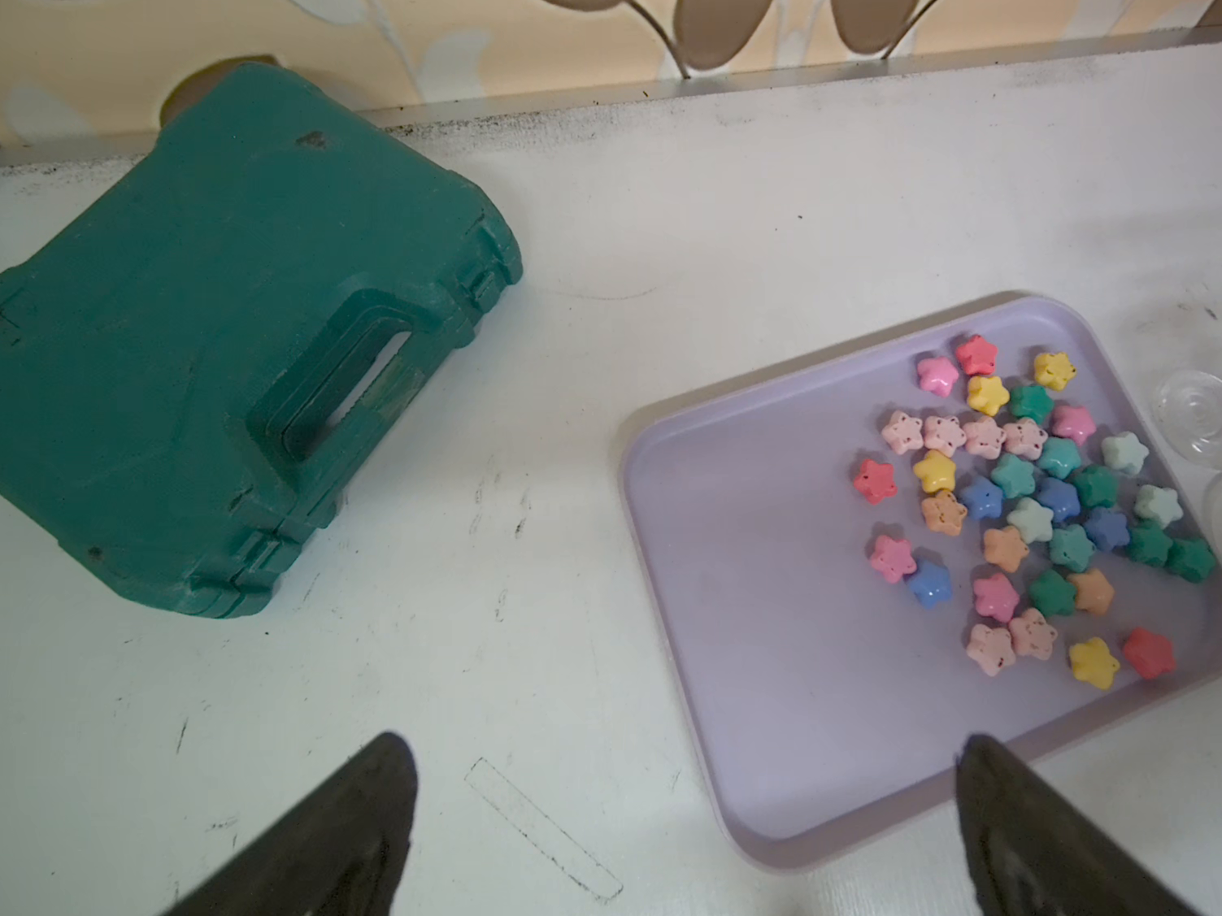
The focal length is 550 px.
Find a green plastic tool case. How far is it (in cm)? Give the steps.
Position in the image: (133, 381)
Endpoints: (77, 219), (372, 448)
Size in the image = sqrt((372 - 77)**2 + (448 - 219)**2) = 373 px
Real size ~ 18.5 cm
Distance = focal length * real size / size in the image = 550 * 18.5 / 373 = 27.3 cm
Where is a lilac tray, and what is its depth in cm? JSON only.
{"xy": [838, 696], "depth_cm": 28.4}
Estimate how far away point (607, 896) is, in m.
0.257
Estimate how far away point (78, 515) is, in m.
0.237
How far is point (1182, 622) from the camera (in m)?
0.303
